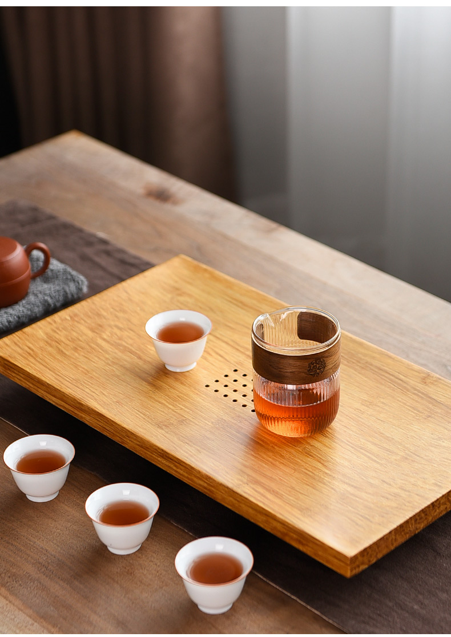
Prompt: At what distance from the camera does the spot at pixel (284, 515) appear?
Response: 100.5 centimetres

Prompt: Tell me how far into the scene the teacup rim @ (223, 583) sits, measured from the camera.
Response: 98.1 centimetres

Prompt: please estimate depth for the white porcelain teacup @ (216, 591)
Response: 97.0 centimetres

Prompt: In this picture, how far from the camera is the ribbed glass cup @ (296, 368)?
Response: 105.6 centimetres

Prompt: please estimate depth for the spot at pixel (278, 355)
Response: 105.5 centimetres

